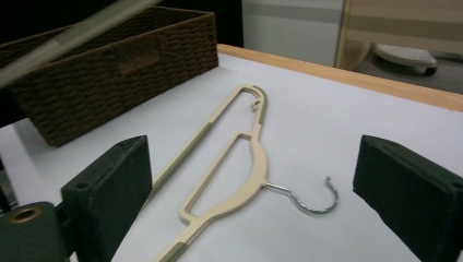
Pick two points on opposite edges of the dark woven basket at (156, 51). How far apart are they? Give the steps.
Real size ≈ 37.3 cm
Edge pixels: (29, 115), (214, 21)
Size in pixels = √((214 − 29)² + (115 − 21)²) = 208 px
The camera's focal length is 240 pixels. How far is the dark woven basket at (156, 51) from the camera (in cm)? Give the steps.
Distance = focal length × real size / size in pixels = 240 × 37.3 / 208 = 43.0 cm
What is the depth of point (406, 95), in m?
0.42
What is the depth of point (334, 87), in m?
0.43
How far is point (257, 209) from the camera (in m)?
0.26
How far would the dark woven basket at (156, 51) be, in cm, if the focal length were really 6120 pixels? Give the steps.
Distance = focal length × real size / size in pixels = 6120 × 37.3 / 208 = 1097.5 cm
